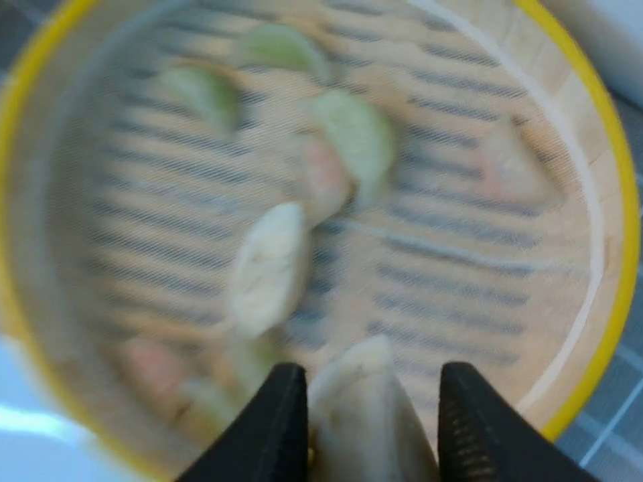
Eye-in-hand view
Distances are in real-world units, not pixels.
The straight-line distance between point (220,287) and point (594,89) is eighteen centimetres.
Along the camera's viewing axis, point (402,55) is twenty-nine centimetres out.
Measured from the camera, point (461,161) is twenty-eight centimetres away.
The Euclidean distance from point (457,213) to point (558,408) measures ten centimetres.
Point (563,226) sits twenty-seven centimetres from the camera.
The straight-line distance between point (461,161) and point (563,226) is six centimetres.
